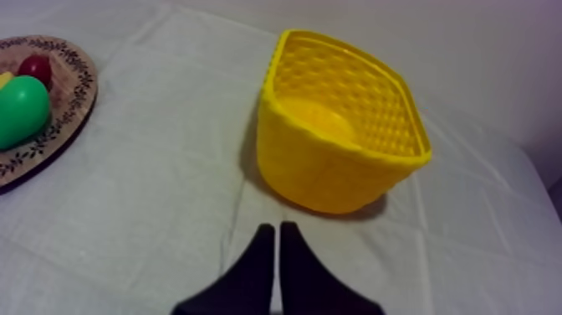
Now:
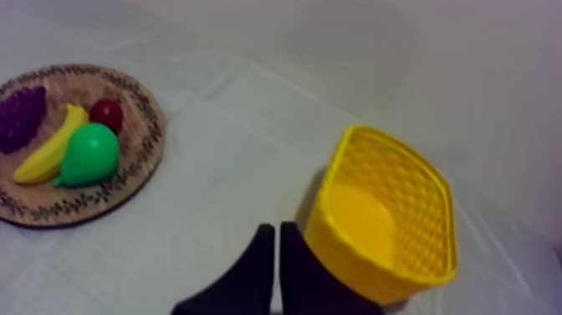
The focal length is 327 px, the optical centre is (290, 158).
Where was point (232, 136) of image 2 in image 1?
[166, 71]
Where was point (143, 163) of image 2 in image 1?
[76, 109]
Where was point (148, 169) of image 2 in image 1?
[82, 114]
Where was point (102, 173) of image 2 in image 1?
[34, 128]
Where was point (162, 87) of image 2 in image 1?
[90, 42]
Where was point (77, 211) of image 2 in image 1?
[13, 171]
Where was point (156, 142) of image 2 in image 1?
[88, 87]
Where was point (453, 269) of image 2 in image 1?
[427, 151]
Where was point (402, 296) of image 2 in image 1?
[379, 193]
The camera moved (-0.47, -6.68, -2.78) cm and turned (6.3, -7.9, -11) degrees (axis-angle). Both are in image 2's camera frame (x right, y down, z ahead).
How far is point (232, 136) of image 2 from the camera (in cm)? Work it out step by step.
Match in image 1: (166, 71)
Lens distortion: too large to triangulate
Depth by eye ≈ 48.7 cm
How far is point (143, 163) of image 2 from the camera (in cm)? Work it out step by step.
Match in image 1: (76, 109)
Lens distortion: too large to triangulate
Depth by eye ≈ 37.7 cm
